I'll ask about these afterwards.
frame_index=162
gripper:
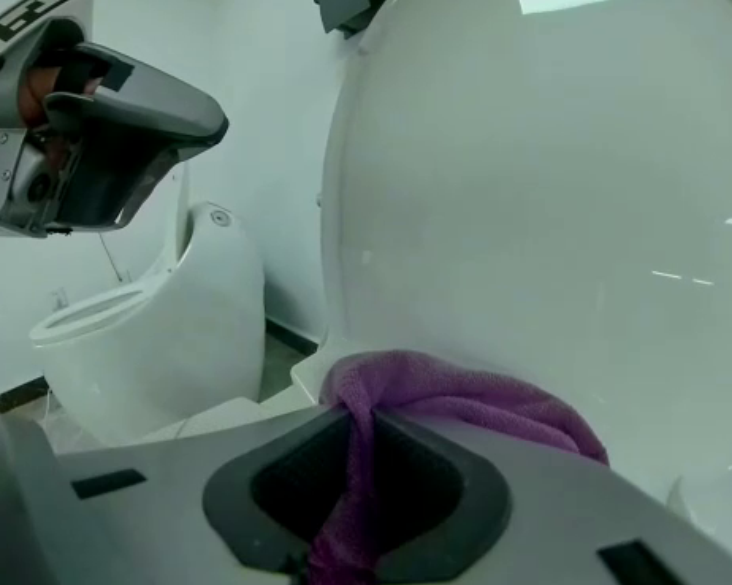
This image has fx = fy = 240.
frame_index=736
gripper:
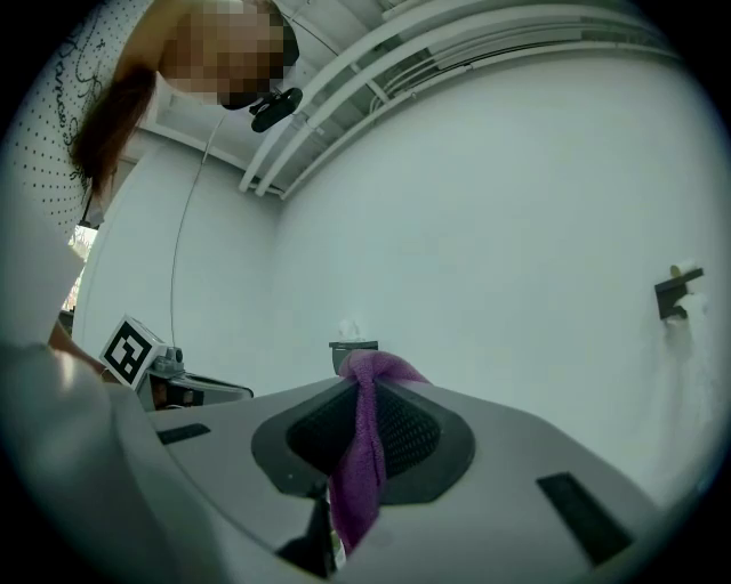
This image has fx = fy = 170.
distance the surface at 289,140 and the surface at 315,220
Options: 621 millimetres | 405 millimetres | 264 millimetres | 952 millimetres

952 millimetres

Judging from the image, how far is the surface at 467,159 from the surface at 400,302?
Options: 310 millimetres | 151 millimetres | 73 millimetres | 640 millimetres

640 millimetres

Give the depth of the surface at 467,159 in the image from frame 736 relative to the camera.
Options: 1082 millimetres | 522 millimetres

522 millimetres

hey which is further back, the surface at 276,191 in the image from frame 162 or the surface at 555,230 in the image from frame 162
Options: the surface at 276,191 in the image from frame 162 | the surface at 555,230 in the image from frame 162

the surface at 276,191 in the image from frame 162

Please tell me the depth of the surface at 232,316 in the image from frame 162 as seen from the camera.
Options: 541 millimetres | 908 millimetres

541 millimetres

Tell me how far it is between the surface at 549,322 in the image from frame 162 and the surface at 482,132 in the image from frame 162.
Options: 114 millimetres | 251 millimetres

114 millimetres

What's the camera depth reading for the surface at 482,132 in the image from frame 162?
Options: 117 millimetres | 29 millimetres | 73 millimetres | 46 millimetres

117 millimetres

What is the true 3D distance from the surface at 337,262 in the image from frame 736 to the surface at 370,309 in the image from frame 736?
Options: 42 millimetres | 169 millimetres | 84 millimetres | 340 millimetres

340 millimetres

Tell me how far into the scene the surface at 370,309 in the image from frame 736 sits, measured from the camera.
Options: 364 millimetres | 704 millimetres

704 millimetres

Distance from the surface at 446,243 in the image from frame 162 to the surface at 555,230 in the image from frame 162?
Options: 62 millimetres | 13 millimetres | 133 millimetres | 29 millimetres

62 millimetres

